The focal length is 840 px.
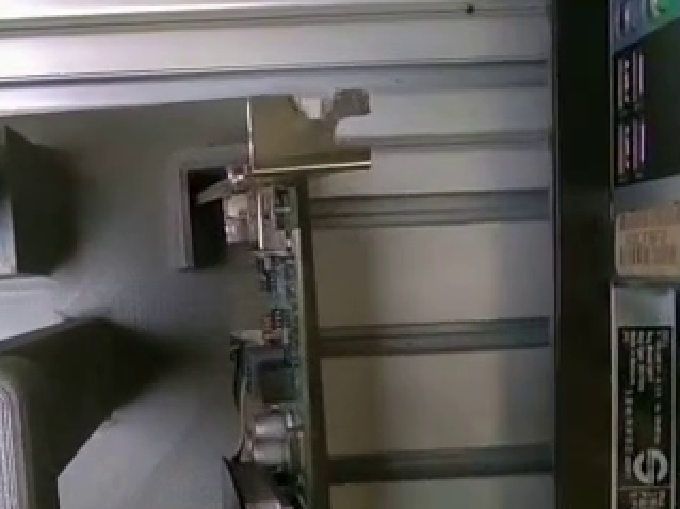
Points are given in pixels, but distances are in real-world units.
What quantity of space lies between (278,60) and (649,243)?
11.6 centimetres

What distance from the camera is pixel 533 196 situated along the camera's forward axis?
10.44 inches

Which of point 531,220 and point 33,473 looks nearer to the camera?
point 33,473

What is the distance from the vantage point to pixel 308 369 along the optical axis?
0.171 meters

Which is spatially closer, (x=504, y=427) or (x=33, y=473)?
(x=33, y=473)

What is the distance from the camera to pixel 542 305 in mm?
265

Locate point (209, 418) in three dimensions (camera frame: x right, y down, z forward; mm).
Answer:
(-38, 49, 243)

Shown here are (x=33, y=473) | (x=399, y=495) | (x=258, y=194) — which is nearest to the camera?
(x=33, y=473)

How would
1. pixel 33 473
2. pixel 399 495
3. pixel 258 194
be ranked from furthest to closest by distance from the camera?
1. pixel 399 495
2. pixel 258 194
3. pixel 33 473

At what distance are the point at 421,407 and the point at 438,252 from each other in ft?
0.157

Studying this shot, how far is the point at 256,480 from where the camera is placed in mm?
180

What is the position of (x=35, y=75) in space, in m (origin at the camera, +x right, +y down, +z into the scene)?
(-0.092, -0.054, 0.248)

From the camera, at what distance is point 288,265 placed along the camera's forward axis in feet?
0.583

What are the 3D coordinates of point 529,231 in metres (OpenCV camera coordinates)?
(0.057, -0.007, 0.265)

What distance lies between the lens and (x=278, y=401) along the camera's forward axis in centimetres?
17.8

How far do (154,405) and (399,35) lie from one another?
0.133 metres

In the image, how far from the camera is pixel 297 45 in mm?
258

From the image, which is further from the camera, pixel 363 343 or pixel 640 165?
pixel 363 343

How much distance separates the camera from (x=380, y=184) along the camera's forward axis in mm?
260

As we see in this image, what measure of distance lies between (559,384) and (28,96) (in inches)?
7.01

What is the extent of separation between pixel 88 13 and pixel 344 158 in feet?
0.503

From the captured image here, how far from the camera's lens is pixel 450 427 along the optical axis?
26.1 centimetres

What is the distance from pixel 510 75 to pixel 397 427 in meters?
0.111
